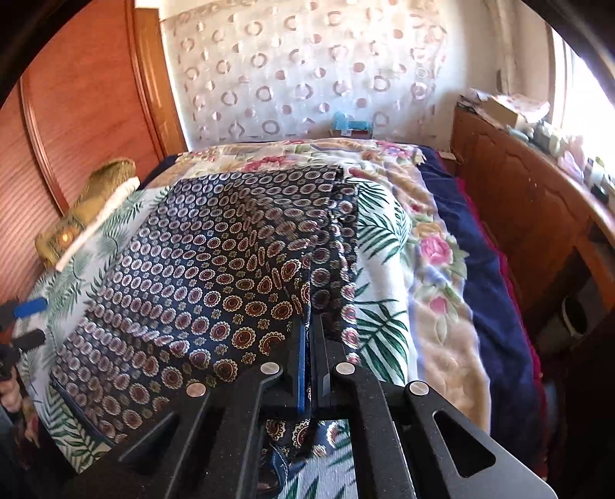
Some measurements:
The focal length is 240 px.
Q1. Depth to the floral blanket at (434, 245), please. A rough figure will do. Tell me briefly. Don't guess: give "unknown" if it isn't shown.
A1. 578 mm or so.

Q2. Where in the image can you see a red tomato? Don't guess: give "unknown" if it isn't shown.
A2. unknown

